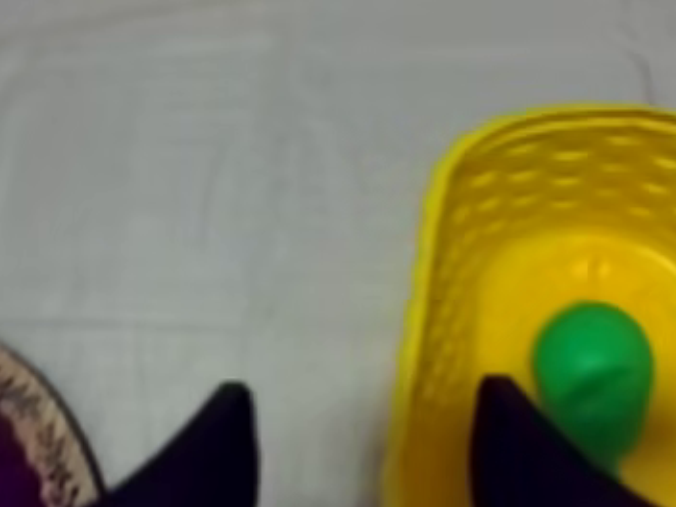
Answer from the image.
[request] how far between the surface at column 18, row 56 and the surface at column 484, row 45
[reply] 34.8 cm.
[request] What is the depth value of the surface at column 265, row 329?
[reply] 40.8 cm.
[request] the surface at column 93, row 206 further than 30 cm from cam
(yes/no)
[reply] Yes.
[request] delta depth the surface at column 18, row 56 vs the surface at column 484, row 45?
[reply] 7.3 cm.
[request] what is distance between the surface at column 93, row 206 and the surface at column 168, row 398
[reply] 13.8 cm.
[request] Distance from camera to the surface at column 168, row 398: does it exceed 60 cm? (yes/no)
[reply] No.
